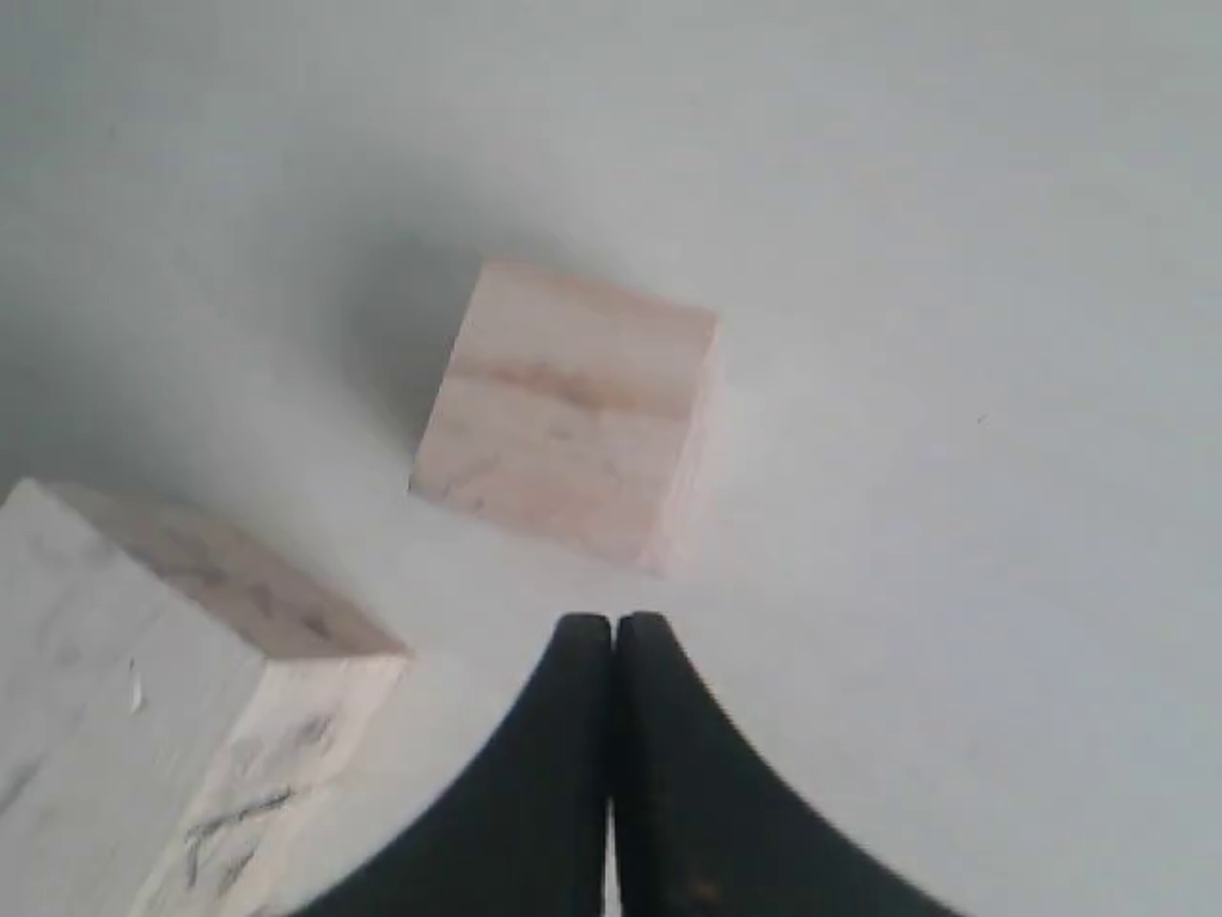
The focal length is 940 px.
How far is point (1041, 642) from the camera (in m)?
0.245
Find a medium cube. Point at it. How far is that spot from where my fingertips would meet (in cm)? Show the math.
Where the fingertips would meet: at (604, 670), depth ~ 12.0 cm
Medium cube: at (568, 413), depth ~ 21.3 cm
Forward = object depth - fingertip depth = 21.3 - 12.0 = 9.3 cm
Right of the fingertips ~ -0.9 cm
Down from the fingertips ~ -3.4 cm
Straight-line distance = sqrt(forward**2 + right**2 + down**2) = sqrt(9.3**2 + (-0.9)**2 + (-3.4)**2) = 9.9 cm
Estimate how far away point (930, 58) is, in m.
0.277
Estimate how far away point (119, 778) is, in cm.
19.5
